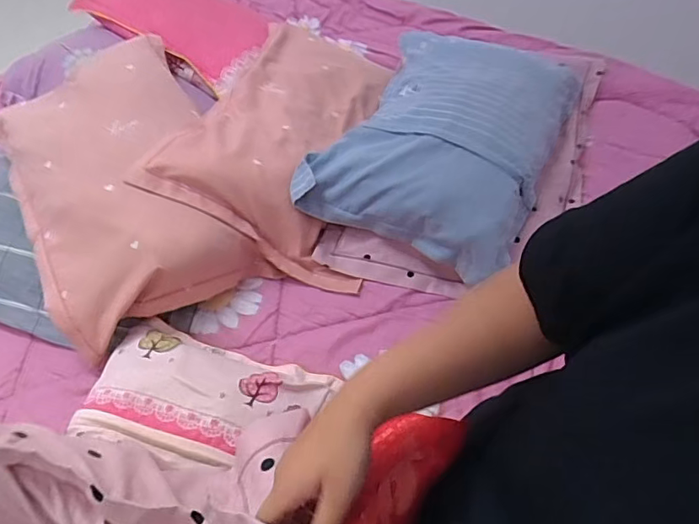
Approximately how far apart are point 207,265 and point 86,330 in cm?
22.3

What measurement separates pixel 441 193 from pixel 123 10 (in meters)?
0.95

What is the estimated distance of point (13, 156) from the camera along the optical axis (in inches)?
41.02

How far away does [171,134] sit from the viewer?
0.98 meters

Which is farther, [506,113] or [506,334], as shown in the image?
[506,113]

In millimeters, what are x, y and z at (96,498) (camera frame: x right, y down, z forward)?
(-181, 169, 375)

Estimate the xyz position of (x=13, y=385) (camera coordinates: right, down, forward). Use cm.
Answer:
(-59.3, 21.8, 92.3)

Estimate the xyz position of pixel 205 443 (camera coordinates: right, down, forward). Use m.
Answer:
(-0.209, 0.264, 0.758)

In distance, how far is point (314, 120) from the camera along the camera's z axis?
1.09 metres

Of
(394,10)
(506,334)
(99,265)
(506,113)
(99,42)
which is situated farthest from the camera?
(394,10)

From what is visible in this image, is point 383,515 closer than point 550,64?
Yes

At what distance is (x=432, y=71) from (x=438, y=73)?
0.02m

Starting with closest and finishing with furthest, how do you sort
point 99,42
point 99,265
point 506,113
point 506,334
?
point 506,334
point 99,265
point 506,113
point 99,42

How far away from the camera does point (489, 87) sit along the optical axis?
1.00m

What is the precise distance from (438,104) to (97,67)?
65.7cm

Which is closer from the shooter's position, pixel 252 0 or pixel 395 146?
pixel 395 146

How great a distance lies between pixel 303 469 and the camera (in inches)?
14.80

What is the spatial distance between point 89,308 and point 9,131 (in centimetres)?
45.4

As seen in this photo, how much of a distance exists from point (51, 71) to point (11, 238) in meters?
0.46

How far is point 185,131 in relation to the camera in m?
0.99

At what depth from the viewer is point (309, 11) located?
60.19 inches

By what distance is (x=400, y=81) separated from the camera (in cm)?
110.5

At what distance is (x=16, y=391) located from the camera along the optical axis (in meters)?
0.92
